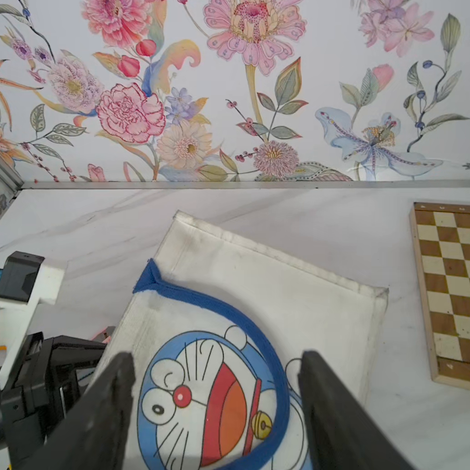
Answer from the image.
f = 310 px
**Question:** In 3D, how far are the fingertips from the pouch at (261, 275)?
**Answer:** 186 millimeters.

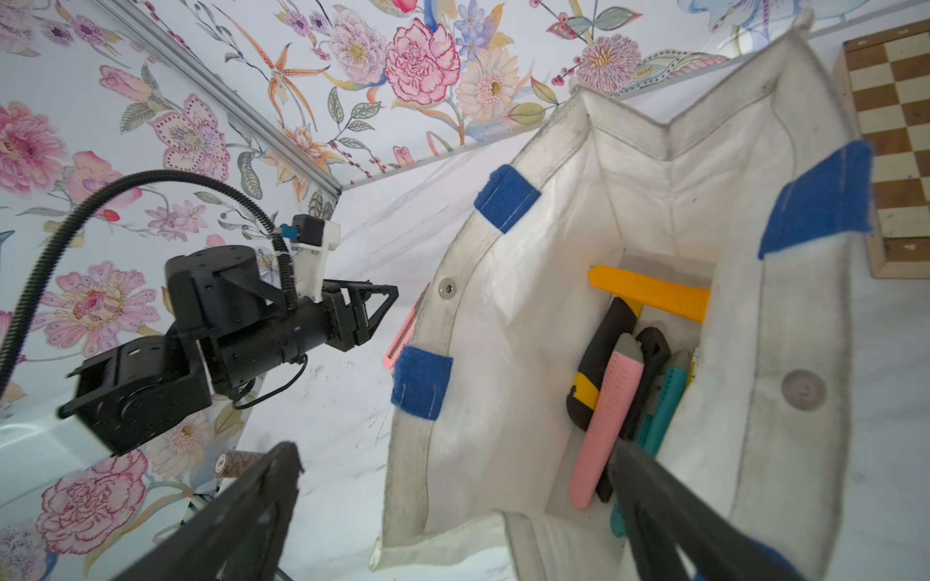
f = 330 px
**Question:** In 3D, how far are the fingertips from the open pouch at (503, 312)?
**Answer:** 180 millimeters.

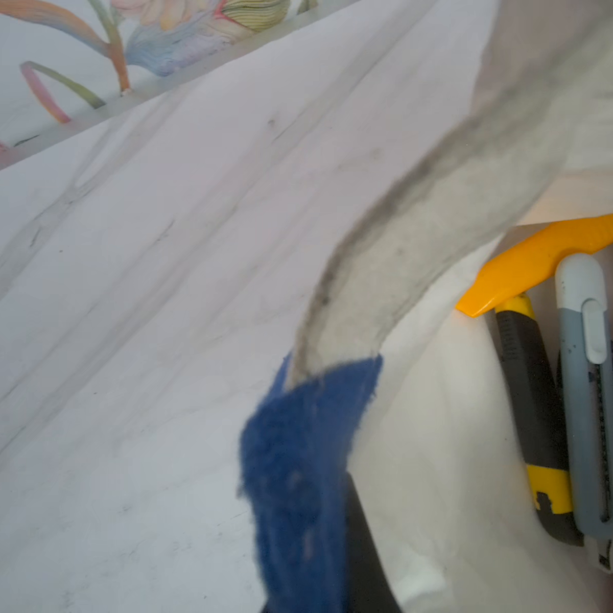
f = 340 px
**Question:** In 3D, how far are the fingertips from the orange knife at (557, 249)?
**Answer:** 184 millimeters.

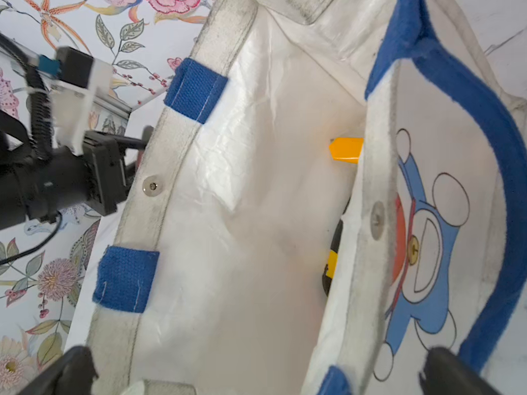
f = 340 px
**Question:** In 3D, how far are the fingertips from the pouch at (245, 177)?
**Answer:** 201 millimeters.

